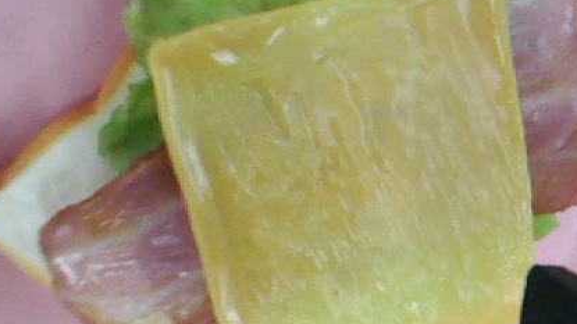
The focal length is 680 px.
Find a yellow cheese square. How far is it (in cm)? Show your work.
Position in the image: (342, 130)
Edges: (196, 238), (526, 166)
Apparent span = sqrt((526 - 196)^2 + (238 - 166)^2) = 338 px
True span: about 7.1 cm
Depth = focal length * true span / apparent span = 680 * 7.1 / 338 = 14.3 cm
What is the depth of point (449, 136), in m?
0.139
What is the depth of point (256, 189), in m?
0.128
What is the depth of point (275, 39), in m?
0.127
